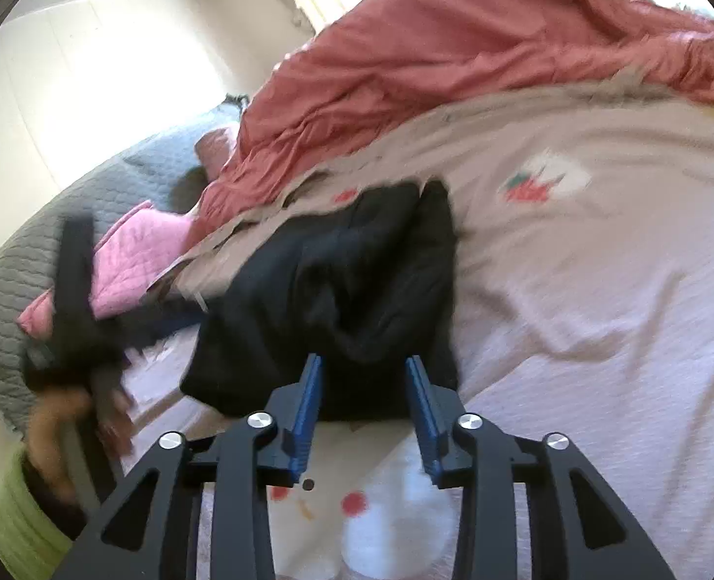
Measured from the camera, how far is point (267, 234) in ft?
1.81

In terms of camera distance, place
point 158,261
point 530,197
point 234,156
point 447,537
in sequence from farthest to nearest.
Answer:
point 234,156 → point 158,261 → point 530,197 → point 447,537

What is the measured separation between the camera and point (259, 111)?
650 mm

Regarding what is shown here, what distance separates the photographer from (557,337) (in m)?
0.12

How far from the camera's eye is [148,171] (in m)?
1.02

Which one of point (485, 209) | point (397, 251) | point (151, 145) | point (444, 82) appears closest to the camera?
point (397, 251)

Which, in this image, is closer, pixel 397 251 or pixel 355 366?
pixel 355 366

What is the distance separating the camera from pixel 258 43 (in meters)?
2.05

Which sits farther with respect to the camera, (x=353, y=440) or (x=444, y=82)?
(x=444, y=82)

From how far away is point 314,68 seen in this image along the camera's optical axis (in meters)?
0.53

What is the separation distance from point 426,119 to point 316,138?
0.26 m

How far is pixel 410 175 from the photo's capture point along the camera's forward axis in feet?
1.24

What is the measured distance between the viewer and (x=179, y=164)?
3.807 feet

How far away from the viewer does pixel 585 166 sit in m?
0.20

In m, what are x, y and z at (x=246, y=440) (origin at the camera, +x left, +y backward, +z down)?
(0.029, -0.069, 0.040)

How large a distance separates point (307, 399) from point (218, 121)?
6.290 feet

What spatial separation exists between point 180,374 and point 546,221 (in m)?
0.43

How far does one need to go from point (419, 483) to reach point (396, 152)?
506 millimetres

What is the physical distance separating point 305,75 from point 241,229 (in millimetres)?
395

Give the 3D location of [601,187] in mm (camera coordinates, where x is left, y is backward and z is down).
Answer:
(-201, -177, -85)

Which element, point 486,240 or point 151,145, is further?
point 151,145

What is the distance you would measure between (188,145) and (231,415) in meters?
1.53

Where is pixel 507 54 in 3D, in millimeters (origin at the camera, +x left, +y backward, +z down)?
(-277, -376, -440)
